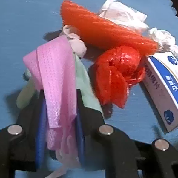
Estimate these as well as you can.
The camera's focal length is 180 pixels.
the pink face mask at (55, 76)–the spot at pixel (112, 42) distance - 4.8 inches
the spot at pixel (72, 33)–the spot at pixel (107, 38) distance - 1.8 inches
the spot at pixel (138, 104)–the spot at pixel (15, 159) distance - 7.0 inches
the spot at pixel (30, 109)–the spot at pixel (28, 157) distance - 1.3 inches
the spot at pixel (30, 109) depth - 3.7 inches
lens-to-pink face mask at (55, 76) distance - 4.5 inches
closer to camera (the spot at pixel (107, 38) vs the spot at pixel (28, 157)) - the spot at pixel (28, 157)
